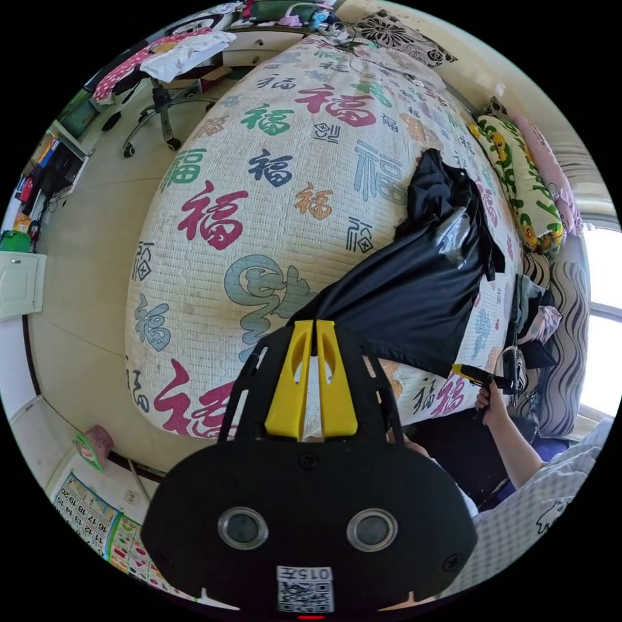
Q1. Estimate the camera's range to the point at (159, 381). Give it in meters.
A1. It's roughly 0.228 m from the lens.

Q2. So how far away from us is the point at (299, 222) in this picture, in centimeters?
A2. Around 27.6 cm.

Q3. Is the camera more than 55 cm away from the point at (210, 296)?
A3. no

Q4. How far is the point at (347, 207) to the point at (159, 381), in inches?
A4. roughly 17.4 in

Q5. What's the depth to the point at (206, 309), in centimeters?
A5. It's about 24.9 cm away.

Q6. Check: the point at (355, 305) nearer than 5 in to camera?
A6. no

